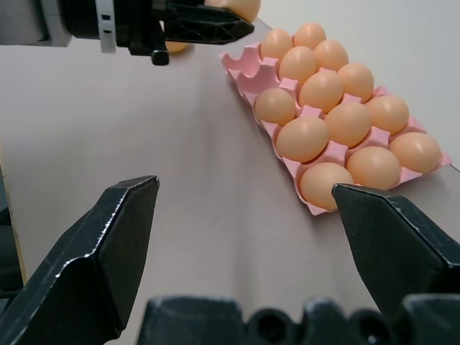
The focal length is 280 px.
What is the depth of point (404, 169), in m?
0.23
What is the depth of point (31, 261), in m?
0.23
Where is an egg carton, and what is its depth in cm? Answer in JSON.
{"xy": [254, 75], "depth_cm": 32.2}
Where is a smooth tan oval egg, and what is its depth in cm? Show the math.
Pixel: (348, 121)
Opposite edges: (329, 130), (371, 118)
Size in the image = sqrt((371 - 329)^2 + (130 - 118)^2) = 44 px
Actual size: about 3.8 cm
Distance = focal length * actual size / size in the image = 280 * 3.8 / 44 = 24.2 cm
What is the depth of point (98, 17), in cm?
18.7
